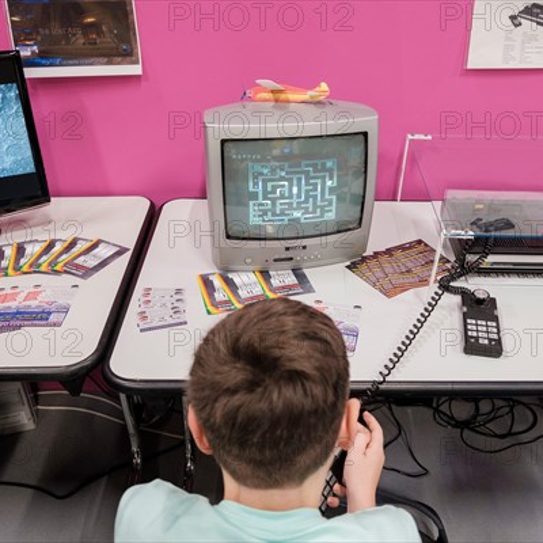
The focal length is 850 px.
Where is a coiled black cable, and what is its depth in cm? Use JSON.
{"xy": [429, 310], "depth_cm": 165.2}
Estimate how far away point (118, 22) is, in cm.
186.0
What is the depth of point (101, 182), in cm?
209.9
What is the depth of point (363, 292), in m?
1.712
